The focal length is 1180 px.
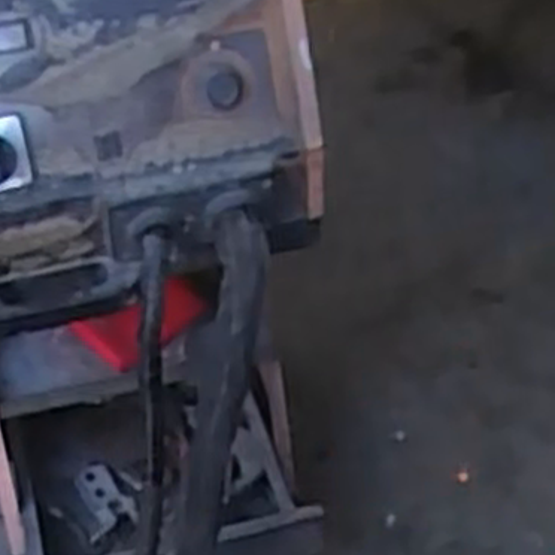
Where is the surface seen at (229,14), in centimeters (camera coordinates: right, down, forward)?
(-4.3, -22.7, 102.0)

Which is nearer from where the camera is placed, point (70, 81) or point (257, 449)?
point (70, 81)

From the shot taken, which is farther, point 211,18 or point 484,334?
point 484,334

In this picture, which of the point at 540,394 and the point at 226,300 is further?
the point at 540,394

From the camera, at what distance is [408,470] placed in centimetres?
163.6

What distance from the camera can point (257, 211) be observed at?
1077mm

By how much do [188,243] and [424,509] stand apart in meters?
0.691

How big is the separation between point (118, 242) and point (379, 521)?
690 mm

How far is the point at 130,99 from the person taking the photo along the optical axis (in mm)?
998

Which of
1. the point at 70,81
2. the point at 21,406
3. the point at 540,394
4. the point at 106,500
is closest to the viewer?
the point at 70,81

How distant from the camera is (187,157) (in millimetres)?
1034

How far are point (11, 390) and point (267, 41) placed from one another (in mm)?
496

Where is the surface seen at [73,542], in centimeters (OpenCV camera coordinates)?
(-25.5, 33.2, 145.3)

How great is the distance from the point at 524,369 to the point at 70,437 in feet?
2.221

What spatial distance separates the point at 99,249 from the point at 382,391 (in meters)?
0.742

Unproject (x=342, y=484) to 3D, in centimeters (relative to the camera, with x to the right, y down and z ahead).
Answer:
(8.7, 28.0, 160.5)

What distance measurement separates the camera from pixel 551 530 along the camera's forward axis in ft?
5.099

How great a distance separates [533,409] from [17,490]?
0.747 m

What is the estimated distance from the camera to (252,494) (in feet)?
4.764

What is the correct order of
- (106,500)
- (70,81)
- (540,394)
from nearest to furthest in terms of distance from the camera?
(70,81), (106,500), (540,394)

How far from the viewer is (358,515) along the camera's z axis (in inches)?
61.67

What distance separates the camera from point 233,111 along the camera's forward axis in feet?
3.366

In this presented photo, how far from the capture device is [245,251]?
3.407 feet
